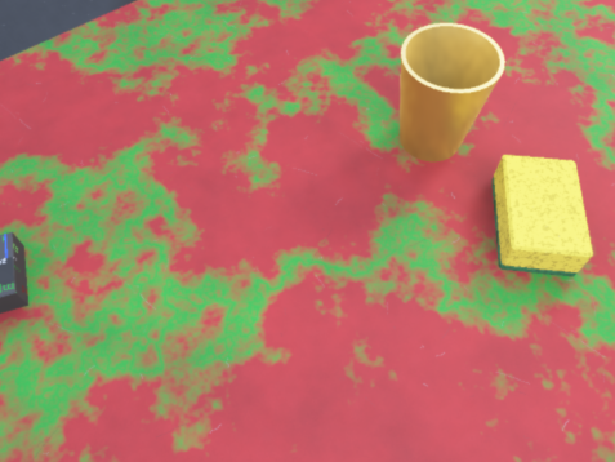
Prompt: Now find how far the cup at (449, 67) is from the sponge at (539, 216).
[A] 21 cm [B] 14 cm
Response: [B] 14 cm

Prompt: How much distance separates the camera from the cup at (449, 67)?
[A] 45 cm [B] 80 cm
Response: [A] 45 cm

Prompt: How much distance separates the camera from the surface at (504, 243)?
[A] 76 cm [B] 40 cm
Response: [B] 40 cm

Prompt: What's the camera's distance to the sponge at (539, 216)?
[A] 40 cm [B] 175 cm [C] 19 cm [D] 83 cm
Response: [A] 40 cm

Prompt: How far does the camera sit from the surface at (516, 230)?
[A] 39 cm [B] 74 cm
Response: [A] 39 cm

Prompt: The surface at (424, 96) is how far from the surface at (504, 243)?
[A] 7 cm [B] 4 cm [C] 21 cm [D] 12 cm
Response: [D] 12 cm

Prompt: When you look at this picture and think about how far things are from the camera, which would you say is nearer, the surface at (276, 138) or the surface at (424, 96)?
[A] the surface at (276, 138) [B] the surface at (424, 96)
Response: [B] the surface at (424, 96)

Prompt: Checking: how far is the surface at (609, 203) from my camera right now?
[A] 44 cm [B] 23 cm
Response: [A] 44 cm

